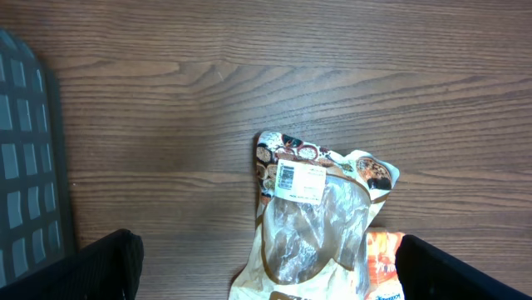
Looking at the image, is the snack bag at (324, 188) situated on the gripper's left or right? Right
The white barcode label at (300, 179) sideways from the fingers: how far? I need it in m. 0.034 m to the right
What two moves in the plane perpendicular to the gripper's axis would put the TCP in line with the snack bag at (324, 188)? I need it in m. 0.058 m to the right, then 0.081 m down
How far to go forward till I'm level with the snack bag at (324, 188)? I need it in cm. Around 15.6 cm
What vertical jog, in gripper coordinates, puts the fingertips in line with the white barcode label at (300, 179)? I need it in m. 0.073 m down
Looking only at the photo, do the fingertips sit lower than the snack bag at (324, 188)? Yes
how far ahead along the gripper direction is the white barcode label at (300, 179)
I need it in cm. Around 16.0 cm
